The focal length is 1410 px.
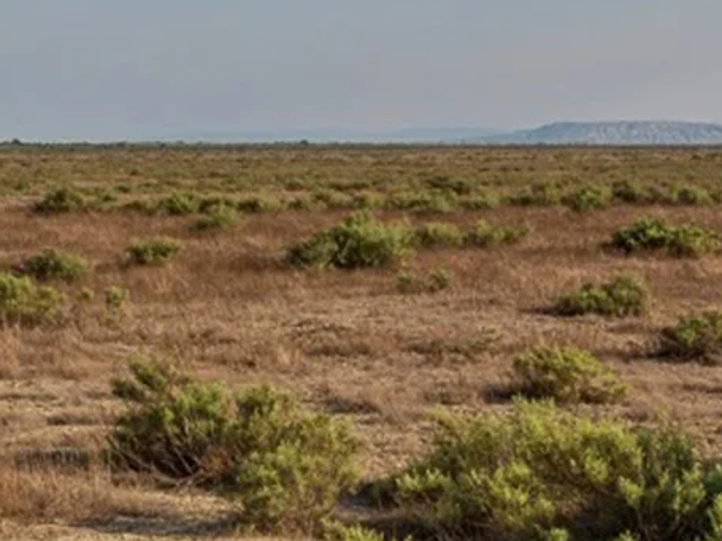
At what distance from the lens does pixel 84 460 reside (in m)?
8.62

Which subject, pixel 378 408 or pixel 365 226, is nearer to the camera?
pixel 378 408

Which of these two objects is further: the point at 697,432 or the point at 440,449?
the point at 697,432

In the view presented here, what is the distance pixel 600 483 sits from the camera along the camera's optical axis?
6111mm

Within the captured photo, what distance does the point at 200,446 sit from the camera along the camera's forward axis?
8.26m

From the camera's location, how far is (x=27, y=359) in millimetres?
12744

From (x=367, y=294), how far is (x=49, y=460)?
973 cm

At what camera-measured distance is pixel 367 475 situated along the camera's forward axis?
813cm

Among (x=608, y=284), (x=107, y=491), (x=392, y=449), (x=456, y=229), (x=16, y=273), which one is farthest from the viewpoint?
(x=456, y=229)

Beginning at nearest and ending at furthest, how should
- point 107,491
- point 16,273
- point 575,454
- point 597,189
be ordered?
point 575,454
point 107,491
point 16,273
point 597,189

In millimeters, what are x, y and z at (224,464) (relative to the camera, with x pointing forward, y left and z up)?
(8099, 783, -1114)

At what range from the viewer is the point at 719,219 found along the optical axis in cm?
3052

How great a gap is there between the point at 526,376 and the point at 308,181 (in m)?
49.4

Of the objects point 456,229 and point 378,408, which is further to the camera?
point 456,229

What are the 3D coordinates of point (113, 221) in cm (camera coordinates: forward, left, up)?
(3138, 547, 108)

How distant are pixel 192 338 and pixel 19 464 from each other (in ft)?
18.2

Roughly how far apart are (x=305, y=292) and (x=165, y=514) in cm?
1081

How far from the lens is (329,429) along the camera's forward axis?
797cm

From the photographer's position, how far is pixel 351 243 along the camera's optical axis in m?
21.2

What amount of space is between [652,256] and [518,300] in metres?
5.89

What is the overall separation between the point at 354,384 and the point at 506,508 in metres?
5.45

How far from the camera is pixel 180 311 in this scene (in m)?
16.1

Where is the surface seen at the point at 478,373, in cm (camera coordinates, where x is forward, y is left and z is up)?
(1189, -100, -88)
